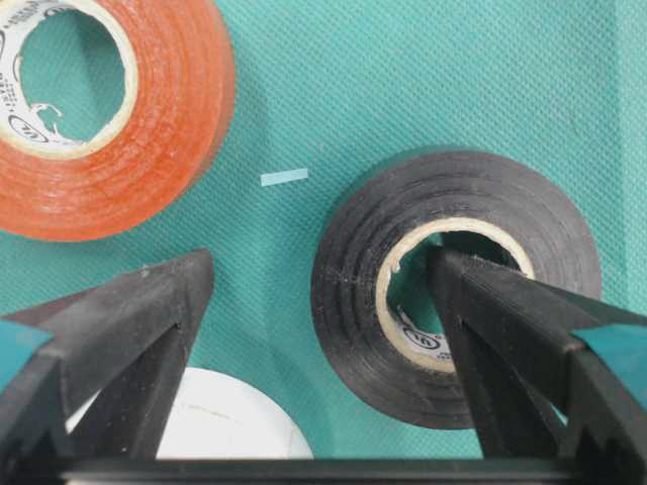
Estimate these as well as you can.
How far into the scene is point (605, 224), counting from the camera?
It's about 16.5 centimeters away.

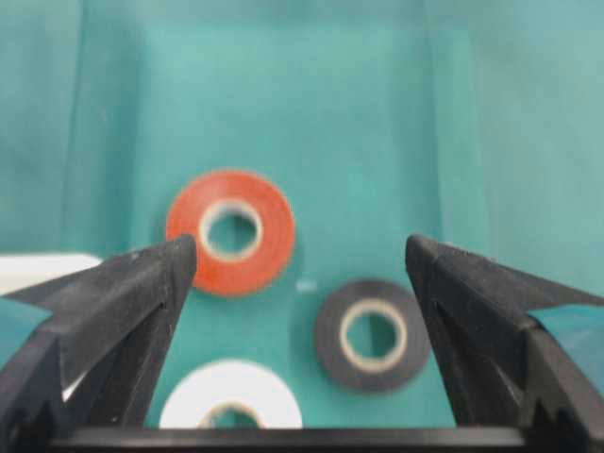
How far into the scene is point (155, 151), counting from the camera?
It's about 39.5 centimeters away.

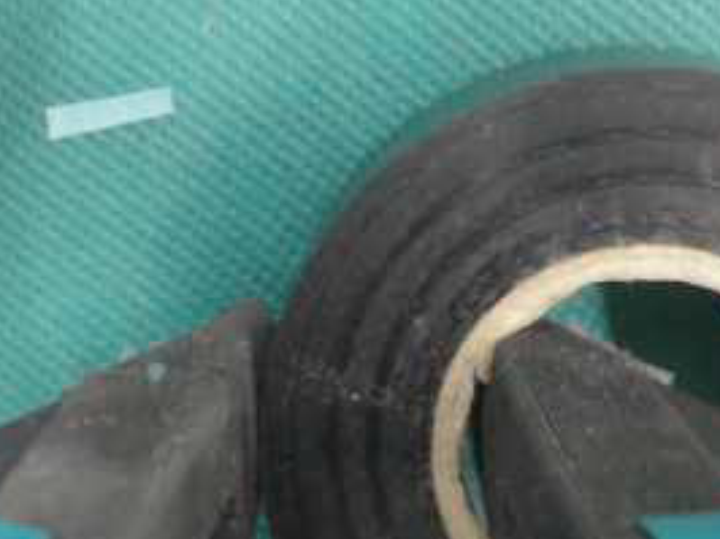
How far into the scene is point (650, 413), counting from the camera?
It's about 12.1 centimeters away.

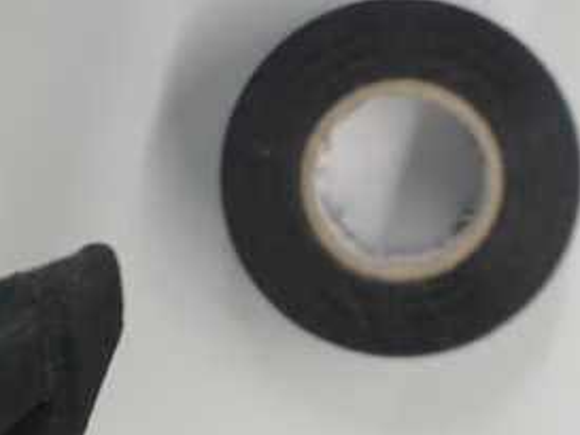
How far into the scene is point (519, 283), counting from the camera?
It's about 24.4 centimeters away.

